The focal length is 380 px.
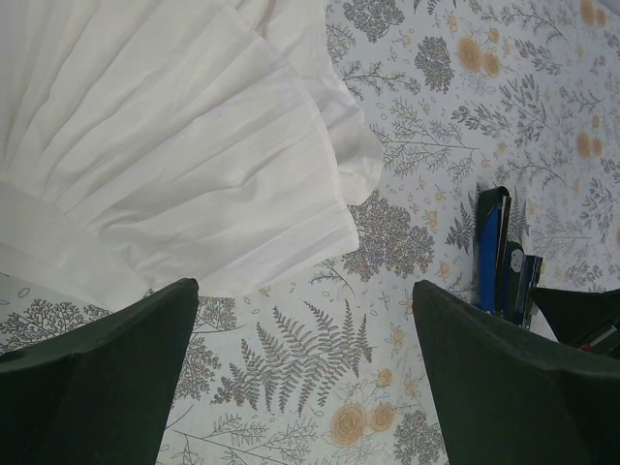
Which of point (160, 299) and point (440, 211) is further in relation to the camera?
point (440, 211)

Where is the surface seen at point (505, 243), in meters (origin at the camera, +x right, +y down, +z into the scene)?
(0.220, 0.007, 0.426)

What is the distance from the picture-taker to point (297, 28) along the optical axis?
29.3cm

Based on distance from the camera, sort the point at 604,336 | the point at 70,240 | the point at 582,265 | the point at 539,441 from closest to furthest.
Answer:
the point at 539,441 < the point at 70,240 < the point at 604,336 < the point at 582,265

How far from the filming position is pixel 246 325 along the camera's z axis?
30.8cm

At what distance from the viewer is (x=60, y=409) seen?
6.9cm

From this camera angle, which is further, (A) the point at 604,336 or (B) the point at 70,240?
(A) the point at 604,336

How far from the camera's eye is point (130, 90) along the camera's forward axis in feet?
0.781

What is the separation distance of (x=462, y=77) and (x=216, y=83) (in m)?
0.303

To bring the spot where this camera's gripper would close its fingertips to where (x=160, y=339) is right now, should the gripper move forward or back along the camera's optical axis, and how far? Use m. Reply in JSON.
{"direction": "back", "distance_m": 0.035}

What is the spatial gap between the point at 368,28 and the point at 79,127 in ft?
0.916

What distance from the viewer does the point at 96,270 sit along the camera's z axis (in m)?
0.237

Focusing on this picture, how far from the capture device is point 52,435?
0.068 metres

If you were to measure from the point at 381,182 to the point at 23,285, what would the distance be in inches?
11.78

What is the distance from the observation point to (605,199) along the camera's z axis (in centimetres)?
58.8

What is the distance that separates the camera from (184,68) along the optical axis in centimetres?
25.3

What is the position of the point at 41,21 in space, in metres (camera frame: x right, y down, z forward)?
(-0.153, -0.122, 0.210)

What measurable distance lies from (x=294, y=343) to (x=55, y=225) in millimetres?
201

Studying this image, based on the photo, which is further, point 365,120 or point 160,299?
point 365,120

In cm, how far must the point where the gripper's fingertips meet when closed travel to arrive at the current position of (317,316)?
19.7

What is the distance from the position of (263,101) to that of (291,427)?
0.270 meters

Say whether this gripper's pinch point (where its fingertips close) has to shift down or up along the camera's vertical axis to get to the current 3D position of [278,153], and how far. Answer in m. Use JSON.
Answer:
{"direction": "up", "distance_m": 0.080}

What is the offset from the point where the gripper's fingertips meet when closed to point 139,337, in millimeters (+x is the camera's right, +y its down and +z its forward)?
(-43, 8, -49)

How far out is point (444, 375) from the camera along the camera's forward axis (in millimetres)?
114

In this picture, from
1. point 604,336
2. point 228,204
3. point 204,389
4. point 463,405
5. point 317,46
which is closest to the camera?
point 463,405

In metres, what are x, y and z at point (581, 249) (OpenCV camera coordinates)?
(0.401, 0.018, 0.553)

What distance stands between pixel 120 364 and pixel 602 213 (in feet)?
2.308
